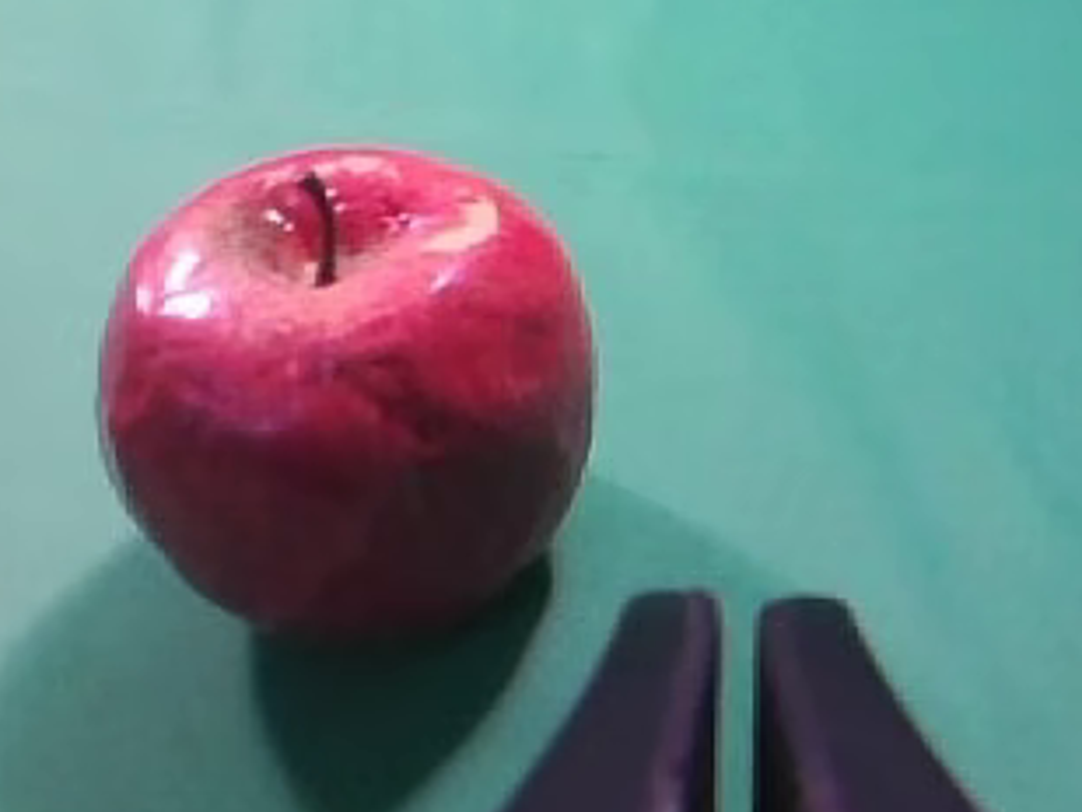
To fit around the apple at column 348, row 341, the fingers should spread 7.6 cm.
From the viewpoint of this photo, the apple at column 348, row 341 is 25.2 cm away.
